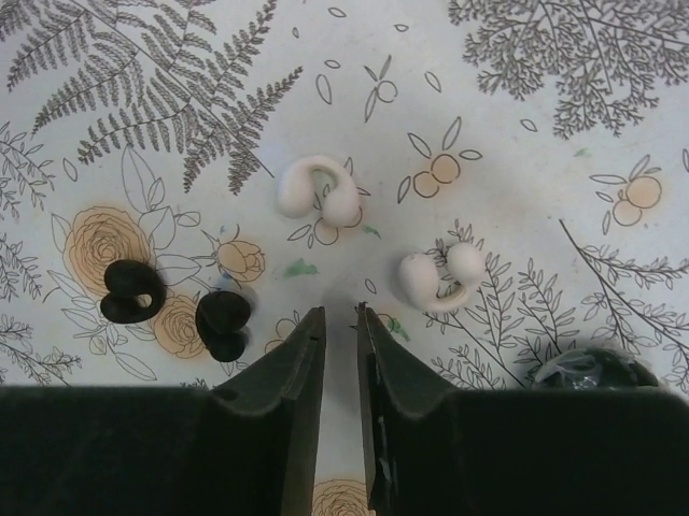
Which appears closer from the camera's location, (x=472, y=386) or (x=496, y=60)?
(x=496, y=60)

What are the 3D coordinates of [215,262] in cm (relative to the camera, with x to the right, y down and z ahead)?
(-4.9, 0.0, 16.1)

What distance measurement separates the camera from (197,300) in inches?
6.54

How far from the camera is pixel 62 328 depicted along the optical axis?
181 millimetres

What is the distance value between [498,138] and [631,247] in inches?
2.16

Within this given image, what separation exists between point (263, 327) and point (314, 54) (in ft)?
0.33

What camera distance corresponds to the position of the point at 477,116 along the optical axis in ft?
0.44

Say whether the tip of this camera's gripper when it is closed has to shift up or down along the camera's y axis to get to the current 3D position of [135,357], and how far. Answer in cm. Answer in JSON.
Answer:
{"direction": "down", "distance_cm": 2.1}

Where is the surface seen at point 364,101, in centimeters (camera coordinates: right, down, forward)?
(0.6, -5.3, 13.9)

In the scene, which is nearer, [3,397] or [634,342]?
[3,397]

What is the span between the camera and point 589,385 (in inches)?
4.86

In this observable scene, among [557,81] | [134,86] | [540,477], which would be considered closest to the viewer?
[540,477]

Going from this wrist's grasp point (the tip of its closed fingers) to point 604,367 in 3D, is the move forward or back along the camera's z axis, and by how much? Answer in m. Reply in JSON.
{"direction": "back", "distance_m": 0.025}

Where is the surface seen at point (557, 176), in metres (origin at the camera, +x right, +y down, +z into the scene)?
(0.067, -0.027, 0.133)

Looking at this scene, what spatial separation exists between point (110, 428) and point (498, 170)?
0.429ft

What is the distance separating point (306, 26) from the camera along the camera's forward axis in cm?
13.7

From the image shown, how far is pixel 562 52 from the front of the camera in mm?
126

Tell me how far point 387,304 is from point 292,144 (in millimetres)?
66

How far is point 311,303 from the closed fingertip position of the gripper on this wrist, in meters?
0.01

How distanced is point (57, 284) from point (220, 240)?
0.258ft

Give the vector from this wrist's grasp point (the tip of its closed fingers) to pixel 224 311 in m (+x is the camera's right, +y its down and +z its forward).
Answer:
(-0.042, -0.002, 0.004)

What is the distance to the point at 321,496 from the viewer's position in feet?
0.58

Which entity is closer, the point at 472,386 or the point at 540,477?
the point at 540,477

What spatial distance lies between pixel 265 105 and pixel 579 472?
14.1 cm

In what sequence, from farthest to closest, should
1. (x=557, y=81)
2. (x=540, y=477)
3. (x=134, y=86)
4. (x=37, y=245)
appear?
(x=37, y=245) > (x=134, y=86) > (x=557, y=81) > (x=540, y=477)

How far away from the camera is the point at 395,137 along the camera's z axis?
0.458ft

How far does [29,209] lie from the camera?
171 millimetres
